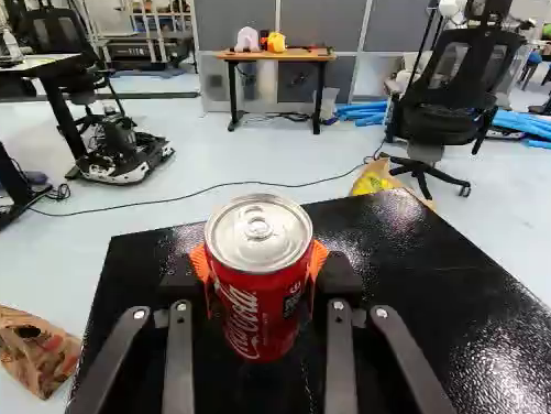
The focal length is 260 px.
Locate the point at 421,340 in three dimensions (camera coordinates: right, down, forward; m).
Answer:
(0.138, 0.126, 0.259)

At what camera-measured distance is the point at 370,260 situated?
1.098 ft

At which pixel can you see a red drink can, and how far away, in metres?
[259,287], 0.129 metres

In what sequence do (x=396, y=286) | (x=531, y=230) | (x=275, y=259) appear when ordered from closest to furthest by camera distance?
(x=275, y=259) < (x=396, y=286) < (x=531, y=230)

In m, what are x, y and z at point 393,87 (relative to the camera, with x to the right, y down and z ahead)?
(0.794, -0.809, 1.800)

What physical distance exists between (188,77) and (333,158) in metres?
3.54

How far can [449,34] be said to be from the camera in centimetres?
130.2

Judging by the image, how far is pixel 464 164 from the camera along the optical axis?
224.4 centimetres

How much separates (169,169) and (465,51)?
6.578 ft

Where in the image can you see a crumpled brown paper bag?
(20, 344)

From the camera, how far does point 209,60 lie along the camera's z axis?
2.77m

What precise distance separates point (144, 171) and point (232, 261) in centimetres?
199.6

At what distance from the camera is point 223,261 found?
124mm

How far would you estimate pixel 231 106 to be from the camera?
2651 mm

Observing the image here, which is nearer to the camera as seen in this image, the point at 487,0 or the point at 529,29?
the point at 487,0

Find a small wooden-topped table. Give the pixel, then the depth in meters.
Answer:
(305, 55), 2.288 meters

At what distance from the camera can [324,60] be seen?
88.25 inches

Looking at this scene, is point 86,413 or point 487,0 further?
point 487,0

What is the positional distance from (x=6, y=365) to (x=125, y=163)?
1311mm

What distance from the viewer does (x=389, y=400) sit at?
0.350ft
